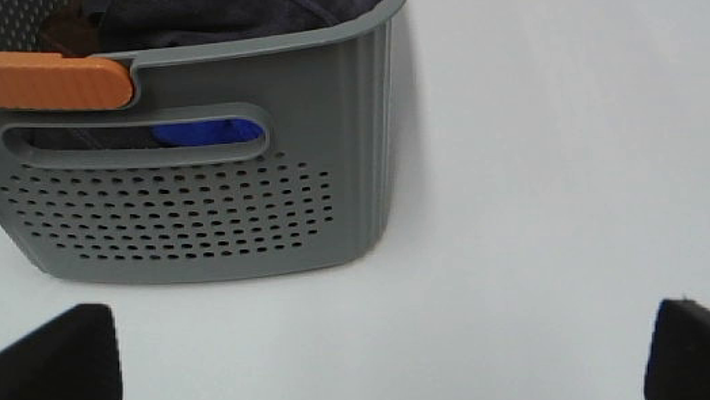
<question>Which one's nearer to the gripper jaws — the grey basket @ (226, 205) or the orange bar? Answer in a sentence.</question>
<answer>The orange bar sits closer.</answer>
